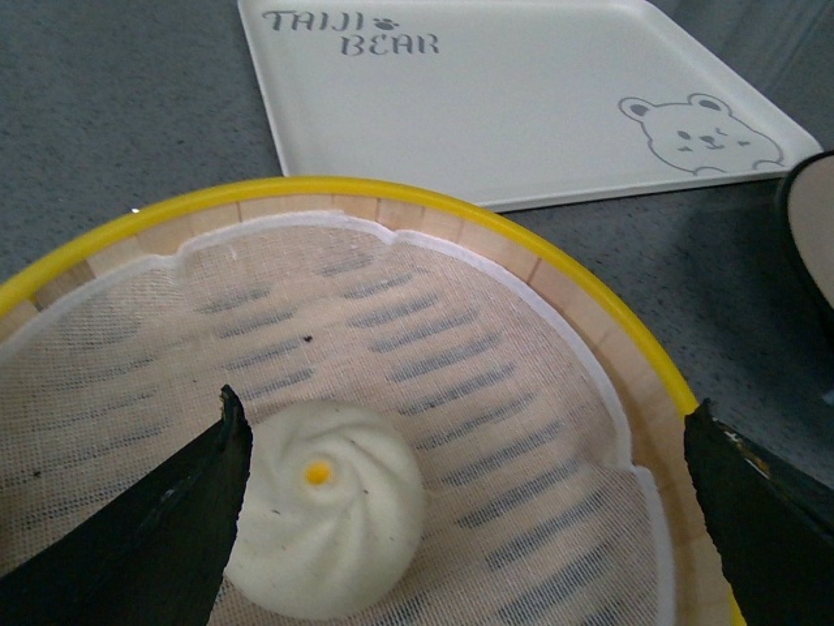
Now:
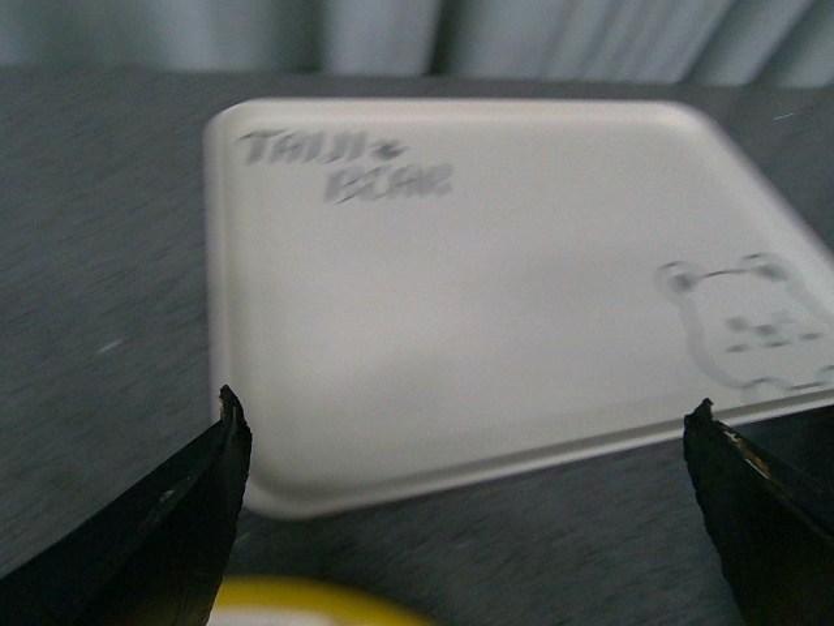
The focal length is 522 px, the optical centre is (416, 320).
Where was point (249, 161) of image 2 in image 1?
[272, 28]
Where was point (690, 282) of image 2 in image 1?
[646, 109]
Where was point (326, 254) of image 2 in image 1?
[347, 87]
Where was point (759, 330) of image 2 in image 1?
[702, 138]
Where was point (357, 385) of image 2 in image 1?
[387, 163]
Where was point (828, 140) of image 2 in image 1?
[756, 22]
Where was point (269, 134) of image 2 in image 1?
[284, 12]
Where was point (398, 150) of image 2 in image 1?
[389, 25]
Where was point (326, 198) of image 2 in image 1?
[340, 53]
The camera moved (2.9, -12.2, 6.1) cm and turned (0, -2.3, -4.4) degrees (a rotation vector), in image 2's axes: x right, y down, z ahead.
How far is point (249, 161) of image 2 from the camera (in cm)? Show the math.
Same point in image 1: (272, 28)
Lens distortion: small
Corrected for the turn = (272, 28) rotated by (0, 2.3, 4.4) degrees = (317, 21)
Disparity in y = 21 - 161 = -140 px
Pixels from centre = 21 - 320 = -299 px
Depth = (focal length * move down - pixels from centre * move ahead) / disparity = (522 * (-12.2) - (-299) * 6.1) / (-140) = (-6368.4 - (-1823.9)) / (-140) = -4544.5 / (-140) = 32.5 cm
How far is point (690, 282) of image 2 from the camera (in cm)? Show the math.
Same point in image 1: (646, 109)
Lens distortion: small
Corrected for the turn = (646, 109) rotated by (0, 2.3, 4.4) degrees = (687, 124)
Disparity in y = 124 - 282 = -158 px
Pixels from centre = 124 - 320 = -196 px
Depth = (focal length * move down - pixels from centre * move ahead) / disparity = (522 * (-12.2) - (-196) * 6.1) / (-158) = (-6368.4 - (-1195.6)) / (-158) = -5172.8 / (-158) = 32.7 cm
